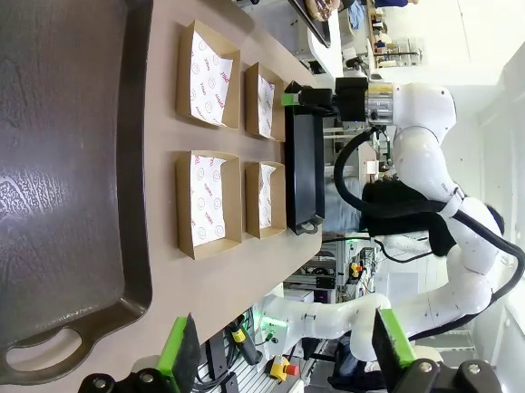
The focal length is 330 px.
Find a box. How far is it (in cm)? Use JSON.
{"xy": [230, 169], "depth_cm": 52.0}
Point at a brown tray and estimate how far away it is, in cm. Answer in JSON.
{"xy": [75, 273], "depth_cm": 26.7}
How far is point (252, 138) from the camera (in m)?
0.63
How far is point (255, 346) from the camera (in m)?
0.89
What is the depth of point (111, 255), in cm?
31.4
